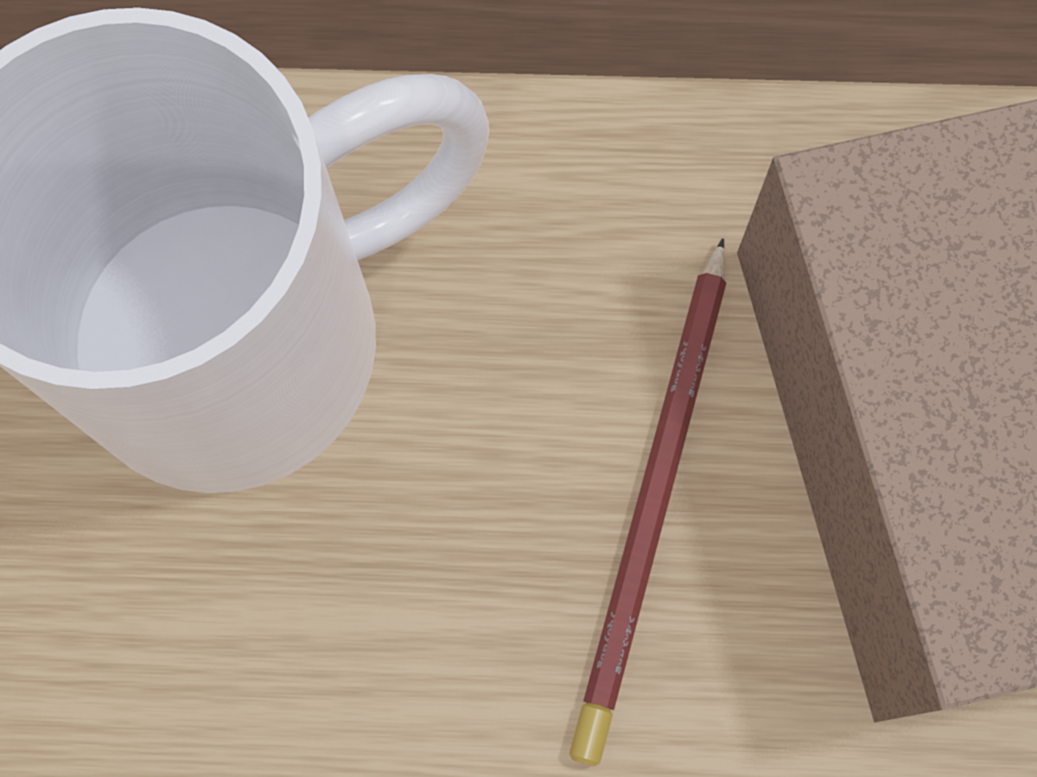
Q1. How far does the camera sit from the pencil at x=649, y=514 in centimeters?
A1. 32.3 cm

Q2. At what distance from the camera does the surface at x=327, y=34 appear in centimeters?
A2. 135.2 cm

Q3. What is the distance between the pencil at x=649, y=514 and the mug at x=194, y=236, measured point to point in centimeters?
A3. 13.0 cm

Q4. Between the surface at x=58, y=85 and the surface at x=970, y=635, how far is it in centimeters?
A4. 20.5 cm

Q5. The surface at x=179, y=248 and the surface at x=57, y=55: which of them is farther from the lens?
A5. the surface at x=179, y=248

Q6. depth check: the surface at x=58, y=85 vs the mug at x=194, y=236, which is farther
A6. the mug at x=194, y=236

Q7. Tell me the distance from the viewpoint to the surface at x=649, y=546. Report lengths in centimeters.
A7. 32.1 cm

